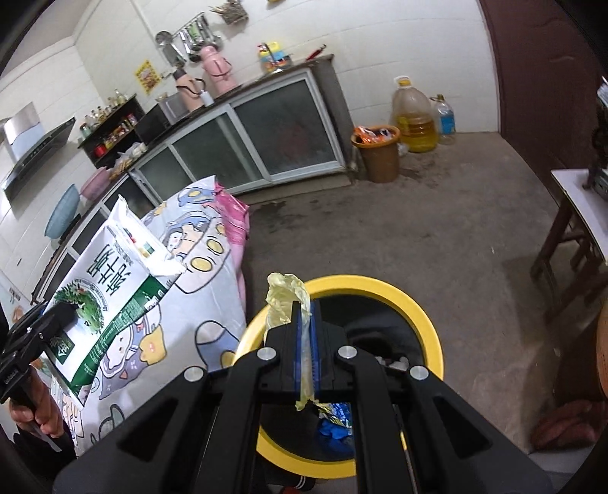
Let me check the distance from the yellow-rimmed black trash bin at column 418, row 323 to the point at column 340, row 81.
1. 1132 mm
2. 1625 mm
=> 2
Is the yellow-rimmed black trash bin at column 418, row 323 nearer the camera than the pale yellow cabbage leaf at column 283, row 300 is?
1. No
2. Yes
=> 1
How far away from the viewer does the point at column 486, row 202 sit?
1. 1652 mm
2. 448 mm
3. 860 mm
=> 3
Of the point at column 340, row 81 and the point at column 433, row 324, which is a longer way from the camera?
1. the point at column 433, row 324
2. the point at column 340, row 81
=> 2
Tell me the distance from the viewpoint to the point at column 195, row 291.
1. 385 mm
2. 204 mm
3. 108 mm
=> 1
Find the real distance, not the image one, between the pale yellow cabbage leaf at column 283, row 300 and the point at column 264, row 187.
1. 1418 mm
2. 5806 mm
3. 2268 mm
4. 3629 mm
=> 1
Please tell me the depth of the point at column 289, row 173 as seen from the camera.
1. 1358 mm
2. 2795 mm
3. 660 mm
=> 1
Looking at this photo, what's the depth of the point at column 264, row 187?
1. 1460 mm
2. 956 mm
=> 1
